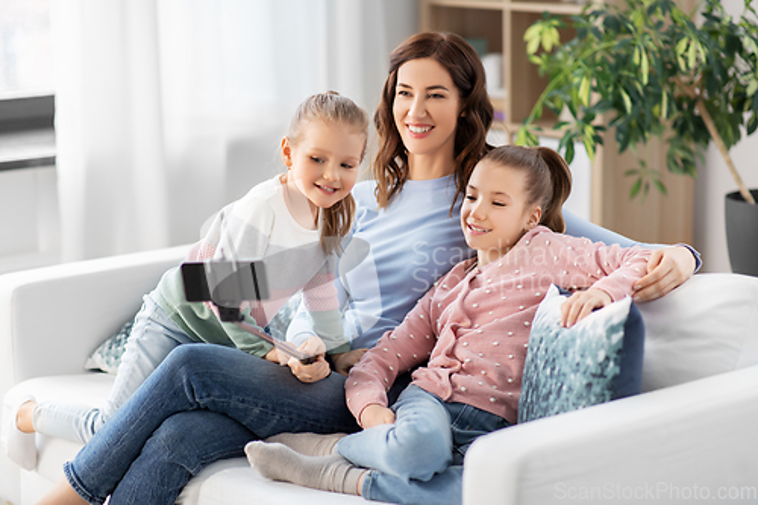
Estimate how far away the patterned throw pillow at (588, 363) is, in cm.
353.5
